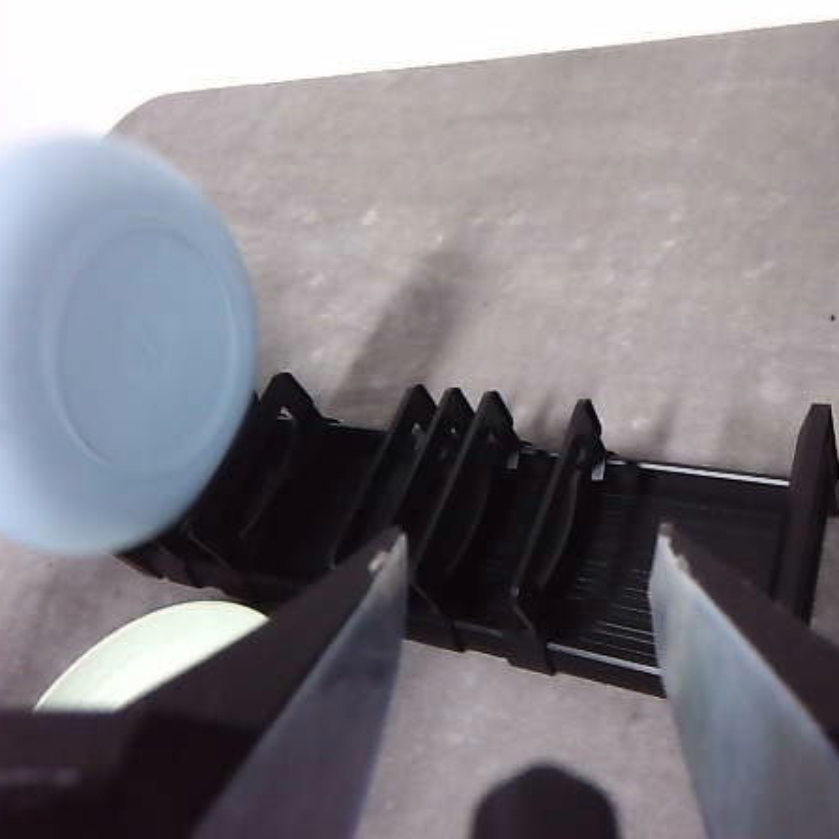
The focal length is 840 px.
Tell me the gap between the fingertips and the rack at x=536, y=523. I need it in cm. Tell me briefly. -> Approximately 23.6 cm.
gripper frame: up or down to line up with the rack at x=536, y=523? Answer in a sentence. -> It's down in the gripper's frame.
